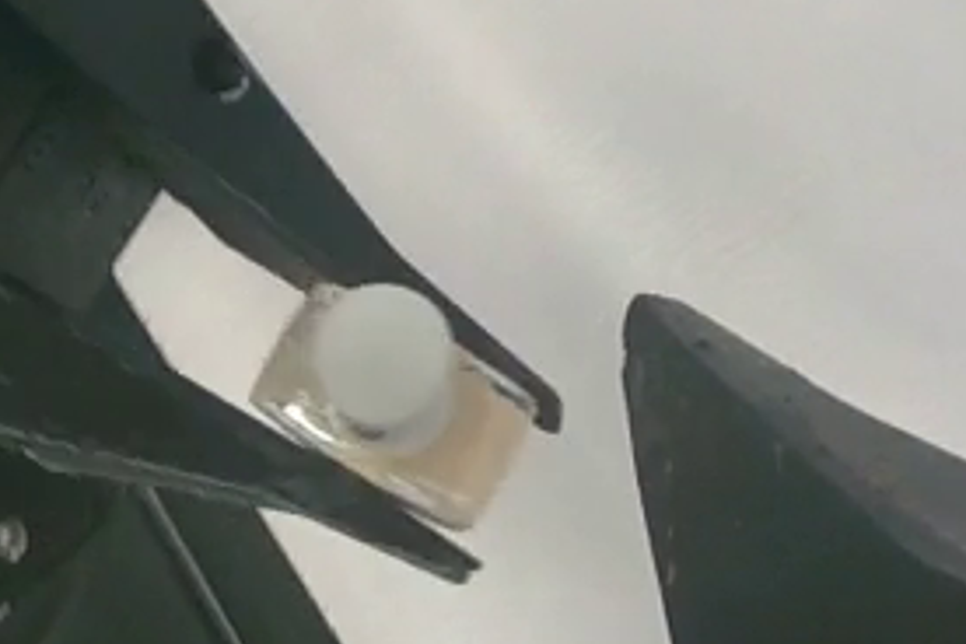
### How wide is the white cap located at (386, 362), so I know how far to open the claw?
About 19 millimeters.

